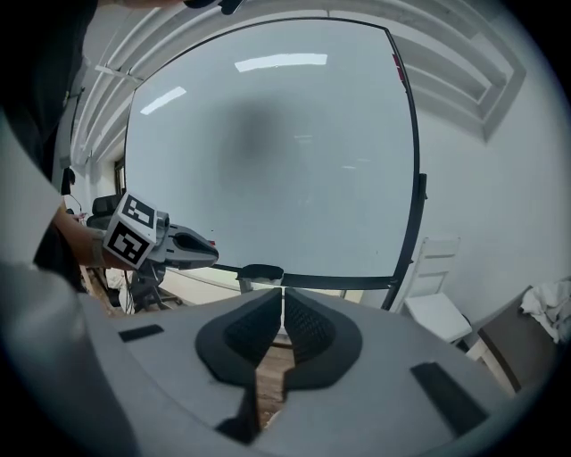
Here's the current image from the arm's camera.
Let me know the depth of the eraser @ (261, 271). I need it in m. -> Approximately 0.378 metres.
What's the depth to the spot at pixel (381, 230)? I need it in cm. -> Approximately 31.9 centimetres.
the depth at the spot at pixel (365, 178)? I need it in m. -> Approximately 0.295 metres.
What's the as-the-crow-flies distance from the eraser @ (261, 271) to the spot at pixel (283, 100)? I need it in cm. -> Approximately 47.2 centimetres.
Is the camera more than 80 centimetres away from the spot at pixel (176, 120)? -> No.
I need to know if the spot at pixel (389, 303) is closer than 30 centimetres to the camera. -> No.
